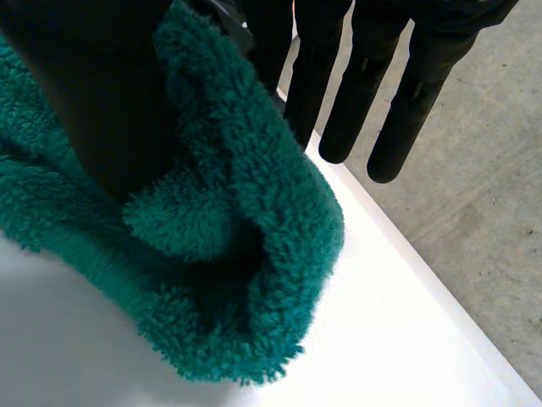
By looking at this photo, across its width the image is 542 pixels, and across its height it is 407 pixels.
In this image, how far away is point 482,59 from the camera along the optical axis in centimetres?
59.1

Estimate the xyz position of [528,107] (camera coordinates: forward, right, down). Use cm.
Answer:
(53.9, 42.4, -15.2)

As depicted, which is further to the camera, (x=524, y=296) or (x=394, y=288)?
(x=524, y=296)

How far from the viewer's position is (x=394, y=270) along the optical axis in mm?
359

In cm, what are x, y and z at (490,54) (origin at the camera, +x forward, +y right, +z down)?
(58.5, 39.5, -25.9)

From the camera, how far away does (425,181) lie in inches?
24.22

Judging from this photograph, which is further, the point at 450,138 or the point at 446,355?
the point at 450,138

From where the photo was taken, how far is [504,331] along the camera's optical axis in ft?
1.672

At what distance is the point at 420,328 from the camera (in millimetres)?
293

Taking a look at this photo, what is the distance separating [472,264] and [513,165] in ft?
0.568

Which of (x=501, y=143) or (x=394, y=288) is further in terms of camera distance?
(x=501, y=143)

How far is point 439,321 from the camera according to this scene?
35.1 cm

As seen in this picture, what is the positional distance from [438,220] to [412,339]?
0.387 metres

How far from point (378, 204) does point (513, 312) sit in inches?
10.83

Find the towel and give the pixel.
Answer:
(228,254)

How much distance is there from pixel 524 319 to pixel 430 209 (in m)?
0.215

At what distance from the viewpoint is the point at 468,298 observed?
54.3 centimetres

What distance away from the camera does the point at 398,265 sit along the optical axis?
1.265 feet
